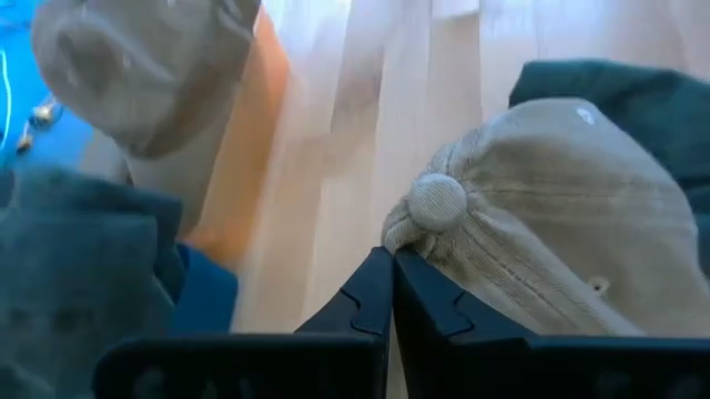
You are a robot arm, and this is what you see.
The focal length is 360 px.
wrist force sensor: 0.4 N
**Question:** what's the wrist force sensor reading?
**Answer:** the wrist force sensor reads 0.4 N.

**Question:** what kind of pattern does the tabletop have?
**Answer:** it has light wood planks with a grain running along them.

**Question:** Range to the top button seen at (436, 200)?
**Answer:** Around 106mm.

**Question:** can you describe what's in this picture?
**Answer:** a black gripper is at the fabric-covered button of a beige cap on a light wood surface, with more beige and dark green fabric items around it.

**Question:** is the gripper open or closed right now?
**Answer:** closed, or very nearly

